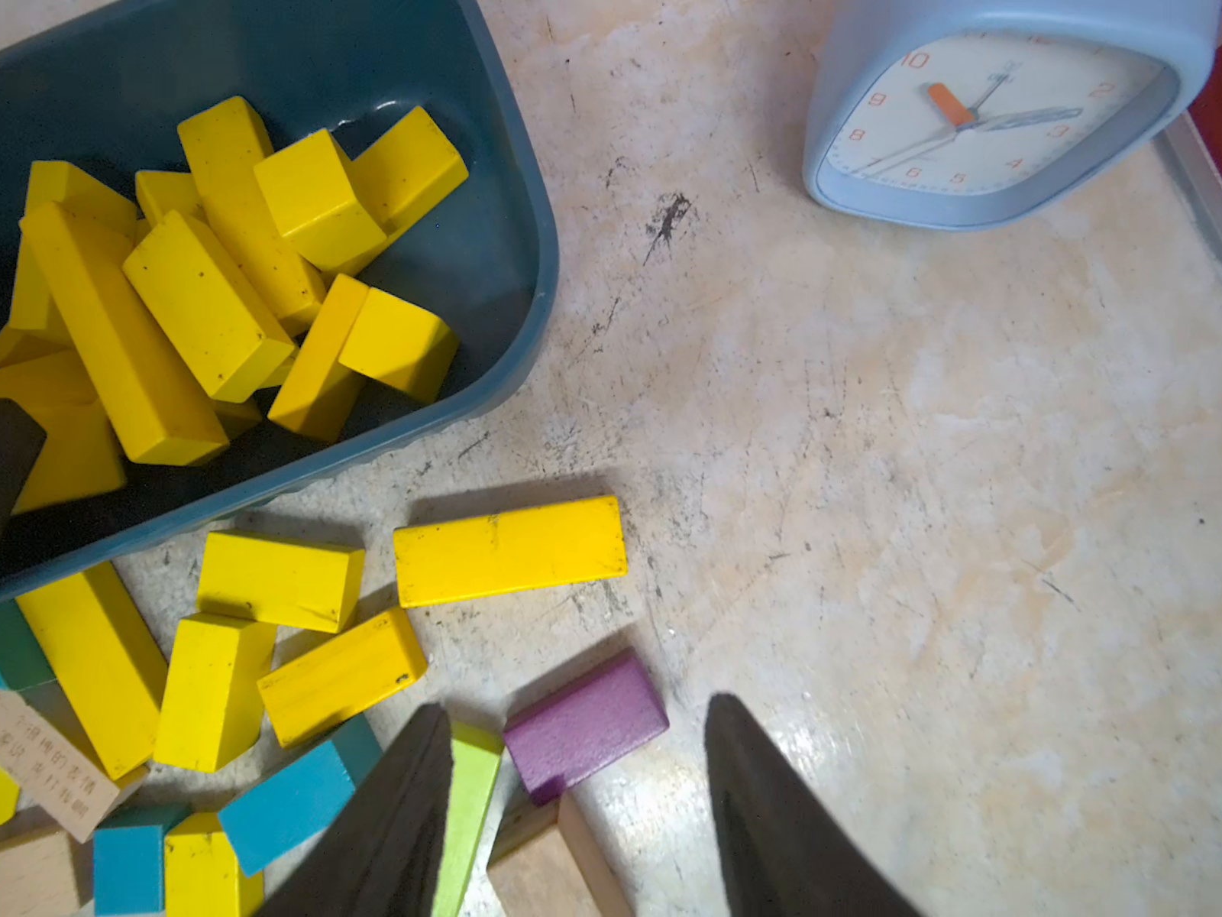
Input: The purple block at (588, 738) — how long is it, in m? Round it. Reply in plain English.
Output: It's about 0.06 m long.
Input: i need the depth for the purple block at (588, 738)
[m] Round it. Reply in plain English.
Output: Roughly 0.19 m.
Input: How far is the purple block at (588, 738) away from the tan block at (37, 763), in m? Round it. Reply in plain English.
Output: Approximately 0.22 m.
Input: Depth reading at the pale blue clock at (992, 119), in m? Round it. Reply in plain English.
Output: The camera is 0.17 m from the pale blue clock at (992, 119).
